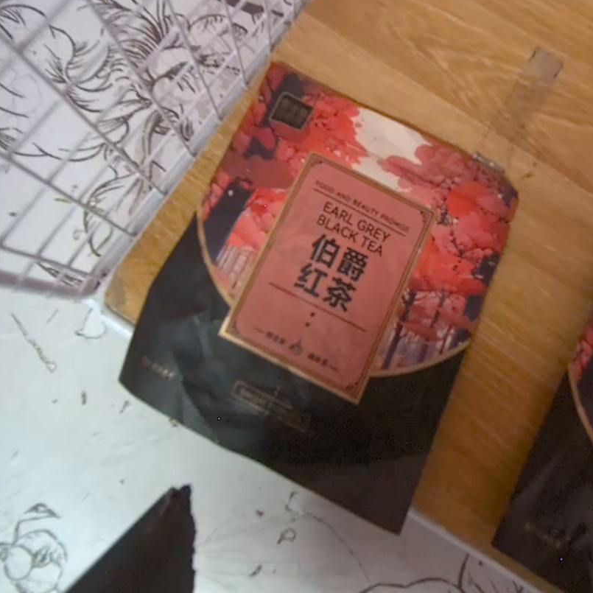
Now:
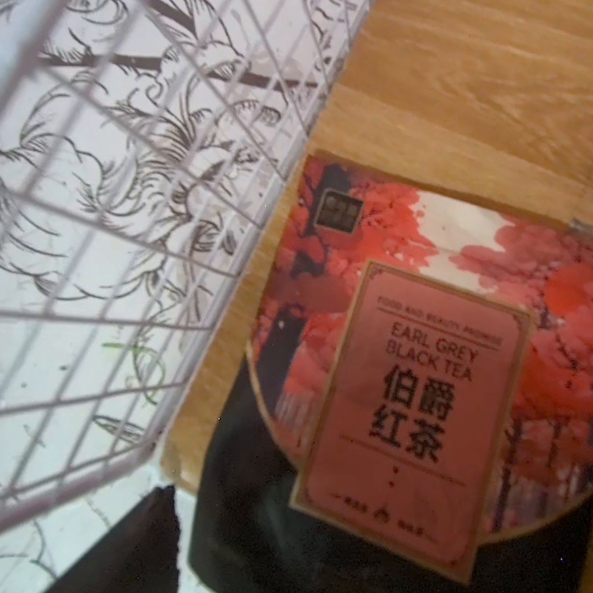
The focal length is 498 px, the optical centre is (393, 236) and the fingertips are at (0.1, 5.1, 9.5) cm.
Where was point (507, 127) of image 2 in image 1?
[436, 74]
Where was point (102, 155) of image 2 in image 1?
[75, 34]
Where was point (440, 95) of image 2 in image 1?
[386, 38]
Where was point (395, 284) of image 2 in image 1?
[331, 173]
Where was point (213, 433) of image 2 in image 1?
[157, 273]
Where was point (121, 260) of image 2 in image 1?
[81, 130]
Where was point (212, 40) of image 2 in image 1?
out of view
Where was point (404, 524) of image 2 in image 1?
[313, 356]
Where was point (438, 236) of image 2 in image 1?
[370, 144]
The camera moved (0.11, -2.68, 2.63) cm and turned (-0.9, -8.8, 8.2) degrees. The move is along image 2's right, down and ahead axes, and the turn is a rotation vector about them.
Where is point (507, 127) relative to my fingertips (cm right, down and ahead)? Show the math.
In image 1: (436, 74)
Lens distortion: small, but non-square pixels can throw off triangulation
Depth by eye ≈ 12.1 cm
Right of the camera ≈ 2.8 cm
Down from the camera ≈ -2.5 cm
From the fingertips = (right, down, depth) - fingertips = (2.8, -2.5, 12.1) - (0.1, 5.1, 9.5) = (2.7, -7.6, 2.6) cm
If I closed now, would that point be between the fingertips? no
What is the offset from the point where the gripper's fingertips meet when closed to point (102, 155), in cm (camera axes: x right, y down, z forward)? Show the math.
In image 1: (75, 34)
Lens distortion: small, but non-square pixels can throw off triangulation
Depth by eye ≈ 14.3 cm
Right of the camera = (x - centre x) · depth / focal length = (102 - 393) · 14.3 / 498 = -8.4 cm
Down from the camera = (y - centre y) · depth / focal length = (155 - 236) · 14.3 / 498 = -2.3 cm
From the fingertips = (right, down, depth) - fingertips = (-8.4, -2.3, 14.3) - (0.1, 5.1, 9.5) = (-8.5, -7.4, 4.8) cm
If I closed now, would that point be between the fingertips? no
